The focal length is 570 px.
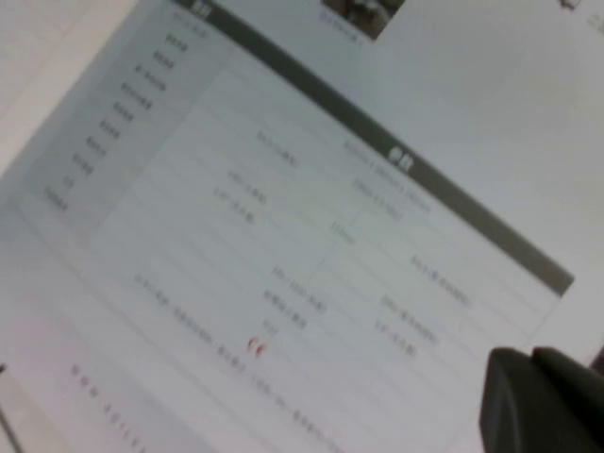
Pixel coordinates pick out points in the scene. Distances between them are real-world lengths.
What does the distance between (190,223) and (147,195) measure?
1.9 centimetres

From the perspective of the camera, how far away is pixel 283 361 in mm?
205

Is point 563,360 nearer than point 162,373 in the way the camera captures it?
Yes

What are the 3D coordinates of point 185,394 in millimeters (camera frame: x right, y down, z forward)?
(-42, 57, 208)

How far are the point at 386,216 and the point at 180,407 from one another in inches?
3.99

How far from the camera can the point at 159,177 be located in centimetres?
21.4

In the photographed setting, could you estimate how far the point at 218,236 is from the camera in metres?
0.209

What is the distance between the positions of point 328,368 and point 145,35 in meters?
0.144

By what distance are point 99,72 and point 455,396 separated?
17.8 cm

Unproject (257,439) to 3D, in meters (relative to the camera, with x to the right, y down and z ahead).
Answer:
(-0.015, 0.071, 0.204)

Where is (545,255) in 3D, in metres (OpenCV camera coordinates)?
(0.084, 0.006, 0.199)

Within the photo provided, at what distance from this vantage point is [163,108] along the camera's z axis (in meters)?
0.218

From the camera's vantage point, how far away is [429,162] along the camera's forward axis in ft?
0.678

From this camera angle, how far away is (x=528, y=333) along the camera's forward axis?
0.195m

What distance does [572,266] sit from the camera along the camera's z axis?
19.8cm

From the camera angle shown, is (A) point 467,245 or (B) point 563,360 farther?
(A) point 467,245

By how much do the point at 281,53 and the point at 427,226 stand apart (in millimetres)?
83

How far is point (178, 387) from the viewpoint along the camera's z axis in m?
0.209

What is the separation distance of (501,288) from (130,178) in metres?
0.139

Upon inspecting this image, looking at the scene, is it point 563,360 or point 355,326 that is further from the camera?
point 355,326

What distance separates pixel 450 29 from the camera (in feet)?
0.693
